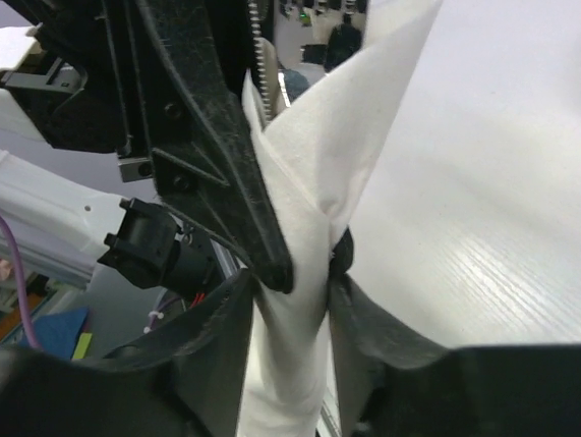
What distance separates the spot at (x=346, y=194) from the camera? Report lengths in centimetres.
It's about 12.1 cm away.
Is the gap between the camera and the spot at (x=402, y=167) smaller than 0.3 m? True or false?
False
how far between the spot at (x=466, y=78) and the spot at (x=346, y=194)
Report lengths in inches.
It comes to 15.7 in.
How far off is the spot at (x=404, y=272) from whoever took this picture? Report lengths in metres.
I'd estimate 0.372 m.
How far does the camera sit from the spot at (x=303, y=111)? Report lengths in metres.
It's 0.112 m away.
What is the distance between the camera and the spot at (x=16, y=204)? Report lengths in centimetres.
39.4 cm or so.
